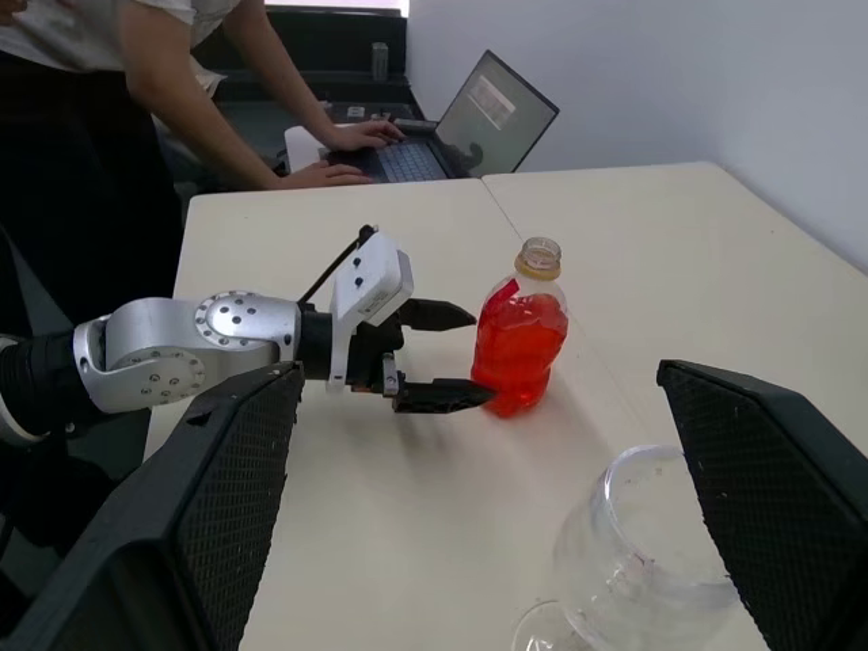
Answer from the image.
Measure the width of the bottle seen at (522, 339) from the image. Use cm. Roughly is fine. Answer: Approximately 6 centimeters.
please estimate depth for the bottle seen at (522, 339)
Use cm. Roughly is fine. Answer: Approximately 39 centimeters.
